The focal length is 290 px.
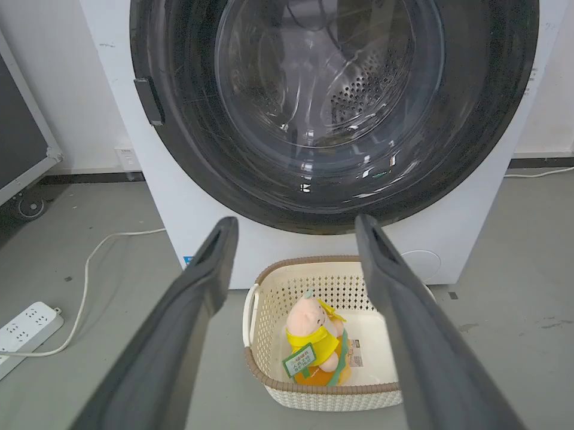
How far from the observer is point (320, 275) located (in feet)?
1.922

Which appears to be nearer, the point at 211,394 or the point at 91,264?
the point at 211,394

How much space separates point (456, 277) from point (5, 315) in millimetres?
1081

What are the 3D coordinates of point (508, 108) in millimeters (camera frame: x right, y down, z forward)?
(280, -135, 342)

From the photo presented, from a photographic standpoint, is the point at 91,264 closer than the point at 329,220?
No

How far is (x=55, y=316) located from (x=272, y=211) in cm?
59.3

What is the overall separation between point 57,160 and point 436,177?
1.239 metres

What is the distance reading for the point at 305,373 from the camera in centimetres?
45.6

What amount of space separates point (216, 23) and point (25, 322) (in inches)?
29.97

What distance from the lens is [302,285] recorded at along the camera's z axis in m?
0.599

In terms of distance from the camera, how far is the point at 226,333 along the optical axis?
63.2 centimetres

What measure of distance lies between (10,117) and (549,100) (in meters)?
1.717

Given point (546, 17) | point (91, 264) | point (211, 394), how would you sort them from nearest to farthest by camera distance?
point (546, 17), point (211, 394), point (91, 264)

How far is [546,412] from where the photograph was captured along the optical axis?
45.2 centimetres

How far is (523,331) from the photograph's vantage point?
0.567 m

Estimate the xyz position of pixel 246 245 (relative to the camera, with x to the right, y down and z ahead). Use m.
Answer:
(-0.082, 0.061, 0.584)

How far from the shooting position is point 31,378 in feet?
1.958

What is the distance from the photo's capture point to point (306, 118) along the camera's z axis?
472 millimetres

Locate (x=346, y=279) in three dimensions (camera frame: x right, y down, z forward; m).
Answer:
(0.119, 0.131, 0.587)

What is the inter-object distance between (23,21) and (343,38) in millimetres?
1040

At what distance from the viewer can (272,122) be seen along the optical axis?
1.554ft

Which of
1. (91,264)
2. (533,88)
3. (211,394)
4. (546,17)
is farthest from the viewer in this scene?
(91,264)
